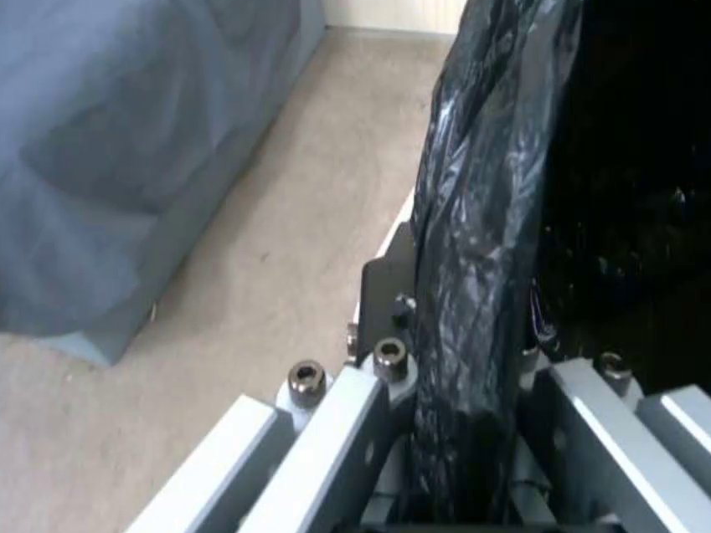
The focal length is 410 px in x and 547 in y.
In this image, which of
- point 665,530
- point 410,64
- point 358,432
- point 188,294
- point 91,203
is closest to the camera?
point 665,530

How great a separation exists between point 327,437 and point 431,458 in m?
0.028

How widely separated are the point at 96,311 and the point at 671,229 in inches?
20.13

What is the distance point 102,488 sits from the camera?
1.606 ft

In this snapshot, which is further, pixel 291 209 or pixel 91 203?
pixel 291 209

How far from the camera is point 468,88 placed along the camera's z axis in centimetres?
11.4

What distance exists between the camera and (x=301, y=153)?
757 millimetres

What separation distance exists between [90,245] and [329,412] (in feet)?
1.435

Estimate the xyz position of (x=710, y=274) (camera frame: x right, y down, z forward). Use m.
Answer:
(0.170, 0.003, 0.189)

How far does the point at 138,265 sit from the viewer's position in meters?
0.468

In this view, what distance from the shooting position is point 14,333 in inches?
17.54

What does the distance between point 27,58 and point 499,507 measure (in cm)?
55.9

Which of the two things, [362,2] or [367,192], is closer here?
[367,192]

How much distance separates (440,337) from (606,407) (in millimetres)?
36

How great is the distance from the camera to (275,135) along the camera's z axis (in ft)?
2.618

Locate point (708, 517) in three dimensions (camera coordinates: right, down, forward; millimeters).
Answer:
(54, 29, 61)

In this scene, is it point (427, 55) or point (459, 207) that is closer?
point (459, 207)

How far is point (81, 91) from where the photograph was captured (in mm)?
430

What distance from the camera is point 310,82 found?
0.876 metres

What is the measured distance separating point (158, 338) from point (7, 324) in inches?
6.97

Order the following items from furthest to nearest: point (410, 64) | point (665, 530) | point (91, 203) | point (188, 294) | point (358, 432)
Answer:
point (410, 64)
point (188, 294)
point (91, 203)
point (358, 432)
point (665, 530)

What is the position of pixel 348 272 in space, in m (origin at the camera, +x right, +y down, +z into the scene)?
(-0.008, 0.007, 0.594)

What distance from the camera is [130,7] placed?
19.47 inches
